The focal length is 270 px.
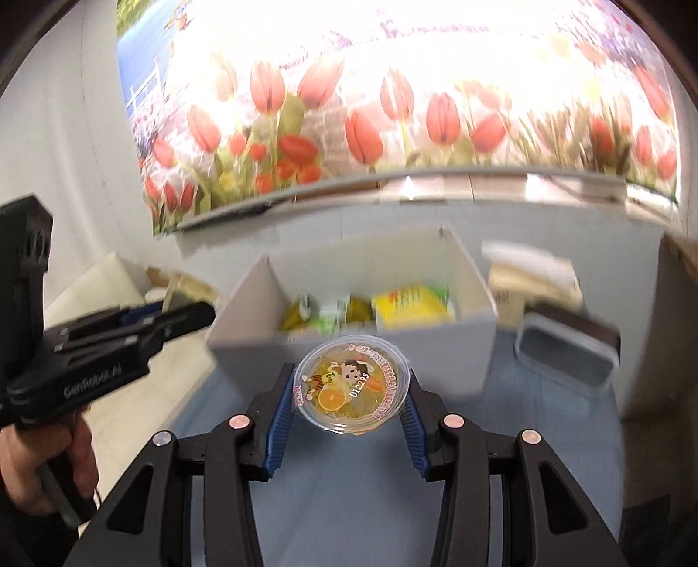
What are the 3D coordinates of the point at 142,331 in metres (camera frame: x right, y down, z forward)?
(-0.110, 0.016, 0.115)

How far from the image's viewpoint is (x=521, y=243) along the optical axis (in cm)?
41.1

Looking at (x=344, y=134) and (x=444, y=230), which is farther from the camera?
(x=344, y=134)

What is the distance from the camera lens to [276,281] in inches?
17.32

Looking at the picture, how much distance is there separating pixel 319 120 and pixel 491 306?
1.397ft

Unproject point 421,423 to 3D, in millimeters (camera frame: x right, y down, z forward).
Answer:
(25, 40, 79)

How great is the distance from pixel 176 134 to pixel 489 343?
2.499 feet

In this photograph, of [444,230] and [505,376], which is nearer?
[505,376]

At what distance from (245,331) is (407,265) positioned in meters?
0.250

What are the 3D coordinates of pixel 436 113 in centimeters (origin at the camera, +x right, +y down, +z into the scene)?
(15.1, -30.9, 34.2)

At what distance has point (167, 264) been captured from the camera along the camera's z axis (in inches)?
37.55

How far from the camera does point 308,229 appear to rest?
0.592m

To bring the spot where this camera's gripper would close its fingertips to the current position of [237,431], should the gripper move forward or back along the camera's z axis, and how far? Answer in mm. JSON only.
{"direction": "back", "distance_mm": 58}

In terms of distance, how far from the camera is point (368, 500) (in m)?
0.197

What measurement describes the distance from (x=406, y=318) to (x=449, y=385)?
117 millimetres

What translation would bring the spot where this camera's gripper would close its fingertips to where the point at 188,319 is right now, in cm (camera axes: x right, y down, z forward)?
(-9.9, -2.5, 1.9)

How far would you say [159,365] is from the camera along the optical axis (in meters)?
0.833

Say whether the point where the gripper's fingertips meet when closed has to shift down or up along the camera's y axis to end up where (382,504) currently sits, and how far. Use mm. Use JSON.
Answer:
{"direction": "down", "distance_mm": 148}

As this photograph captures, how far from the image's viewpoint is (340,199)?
54.5cm

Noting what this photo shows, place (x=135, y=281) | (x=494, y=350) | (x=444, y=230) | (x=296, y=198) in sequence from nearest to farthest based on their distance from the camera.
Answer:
1. (x=494, y=350)
2. (x=444, y=230)
3. (x=296, y=198)
4. (x=135, y=281)

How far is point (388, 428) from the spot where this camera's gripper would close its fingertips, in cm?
16.8

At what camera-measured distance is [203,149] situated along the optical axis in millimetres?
499

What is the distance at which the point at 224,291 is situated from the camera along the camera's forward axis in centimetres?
87.3

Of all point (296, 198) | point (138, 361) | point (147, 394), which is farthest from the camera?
point (147, 394)

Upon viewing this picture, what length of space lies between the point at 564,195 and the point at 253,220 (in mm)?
724

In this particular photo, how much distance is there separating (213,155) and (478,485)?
0.687m

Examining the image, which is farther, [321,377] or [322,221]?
[322,221]
